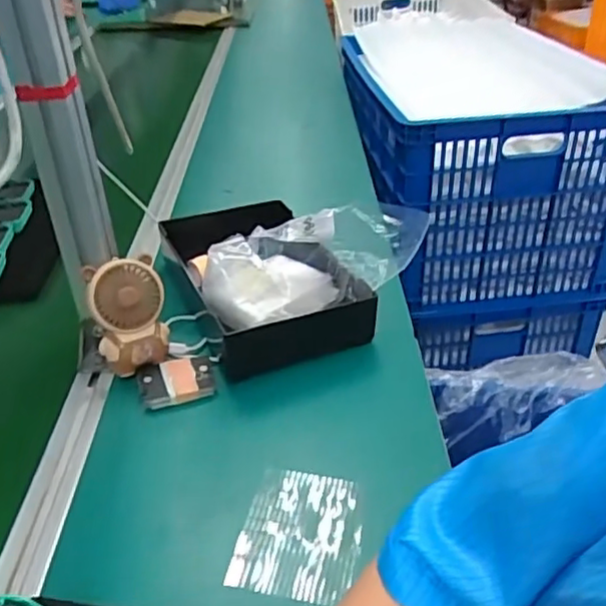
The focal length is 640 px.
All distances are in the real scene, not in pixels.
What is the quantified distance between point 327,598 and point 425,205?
2.465 ft

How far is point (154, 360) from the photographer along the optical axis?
0.597m

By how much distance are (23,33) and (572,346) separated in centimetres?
110.1

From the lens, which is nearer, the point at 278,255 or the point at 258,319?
the point at 258,319

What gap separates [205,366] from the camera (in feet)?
1.991

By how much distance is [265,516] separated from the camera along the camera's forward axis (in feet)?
1.585

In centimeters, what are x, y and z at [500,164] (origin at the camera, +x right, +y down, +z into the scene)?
(31.4, -22.0, 100.8)

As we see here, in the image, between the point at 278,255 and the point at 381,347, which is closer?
the point at 381,347

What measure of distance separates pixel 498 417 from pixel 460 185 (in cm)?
42.1

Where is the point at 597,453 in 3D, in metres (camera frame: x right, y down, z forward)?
(0.120, 0.061, 0.260)

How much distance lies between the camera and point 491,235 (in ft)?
3.615

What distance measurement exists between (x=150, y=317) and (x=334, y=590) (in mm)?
290

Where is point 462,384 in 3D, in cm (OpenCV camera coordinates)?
(19.6, 10.0, 78.5)

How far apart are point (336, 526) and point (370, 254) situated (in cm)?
29.0

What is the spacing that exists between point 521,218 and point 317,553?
799 mm

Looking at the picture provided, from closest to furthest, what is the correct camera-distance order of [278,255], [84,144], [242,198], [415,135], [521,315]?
[84,144]
[278,255]
[415,135]
[521,315]
[242,198]

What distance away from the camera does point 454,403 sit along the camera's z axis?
2.555 ft

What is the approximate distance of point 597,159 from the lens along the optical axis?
101.9 cm

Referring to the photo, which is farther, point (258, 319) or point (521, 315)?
point (521, 315)

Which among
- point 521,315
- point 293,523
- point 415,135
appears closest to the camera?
point 293,523

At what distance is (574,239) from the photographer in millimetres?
1119

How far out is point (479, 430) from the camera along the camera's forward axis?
77.0 centimetres

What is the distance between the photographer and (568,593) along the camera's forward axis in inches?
10.21
